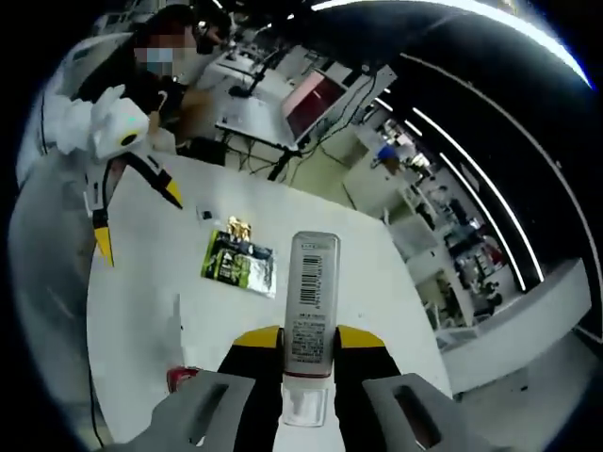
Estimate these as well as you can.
The surface at (431,369) appears at a camera distance of 60 centimeters.
The depth at the surface at (224,183) is 49 centimeters.
The segment joining the surface at (431,369) and the surface at (306,133) has a length of 103 centimeters.
The distance from the surface at (410,250) to the surface at (224,183) is 180 centimeters.
The additional distance from the camera to the surface at (371,165), beyond the surface at (239,122), is 227 centimeters.
